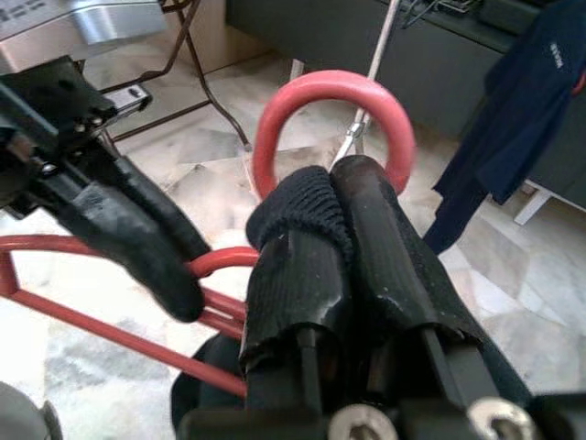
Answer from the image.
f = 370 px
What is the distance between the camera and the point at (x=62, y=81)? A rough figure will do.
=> 5 in from the camera.
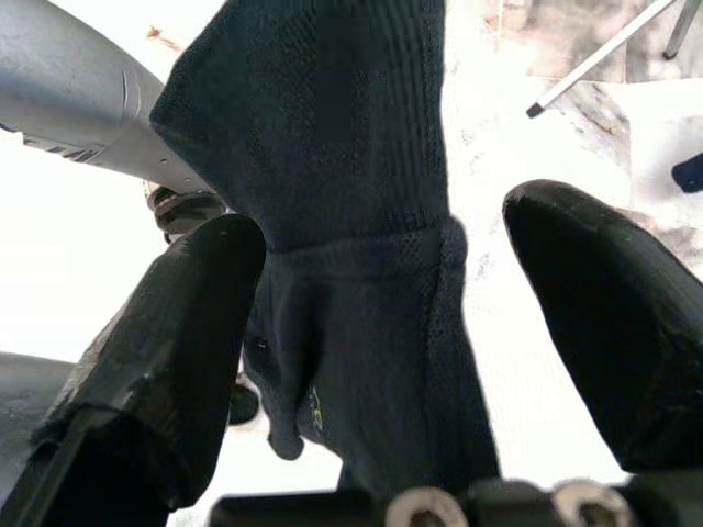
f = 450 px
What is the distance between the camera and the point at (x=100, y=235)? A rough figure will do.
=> 32 in from the camera.
